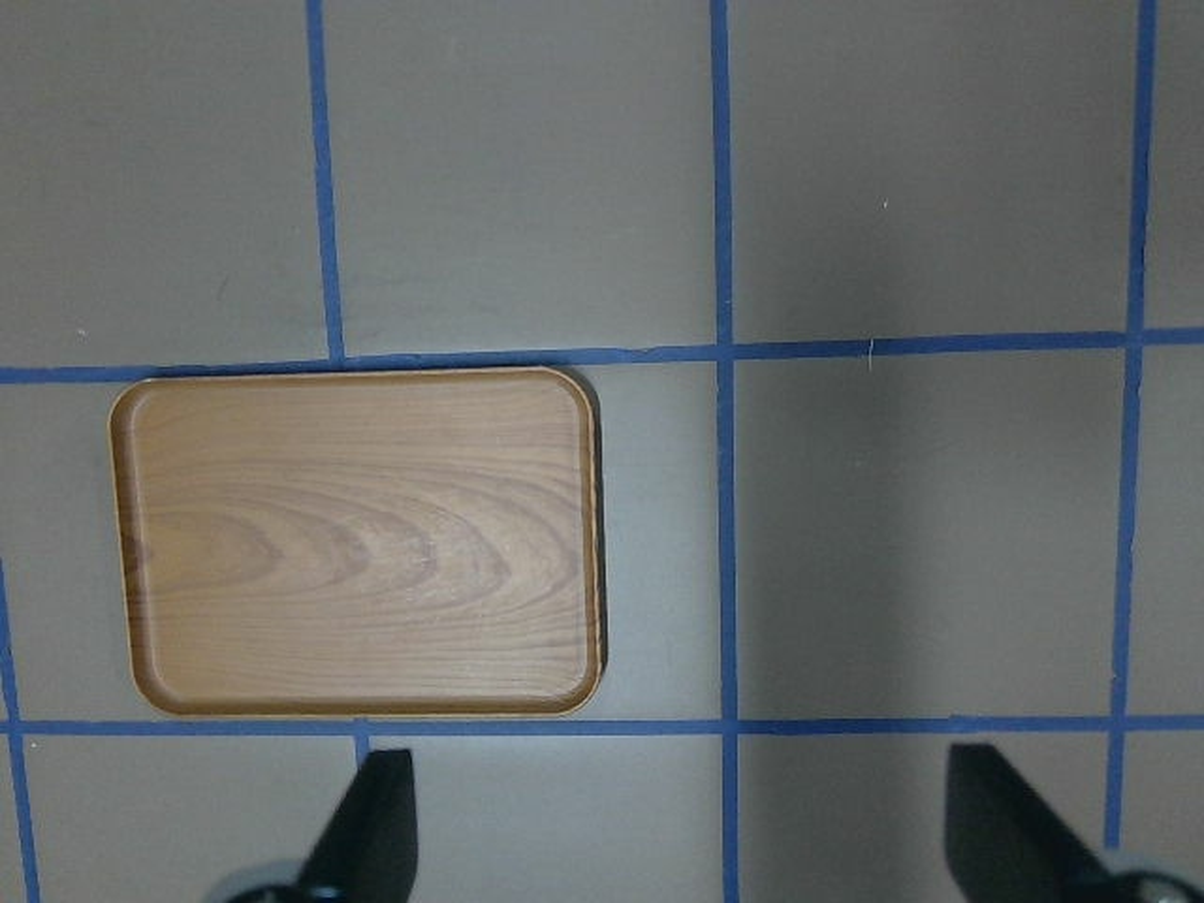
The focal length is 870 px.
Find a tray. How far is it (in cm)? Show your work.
Position in the image: (352, 544)
Edges: (122, 552), (598, 539)
Apparent size = √((598 − 122)² + (552 − 539)²) = 476 px
Real size ≈ 31.1 cm
Depth = focal length × real size / apparent size = 870 × 31.1 / 476 = 56.8 cm
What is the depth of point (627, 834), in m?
0.57
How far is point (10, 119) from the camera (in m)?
0.54
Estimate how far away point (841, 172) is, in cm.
51.4
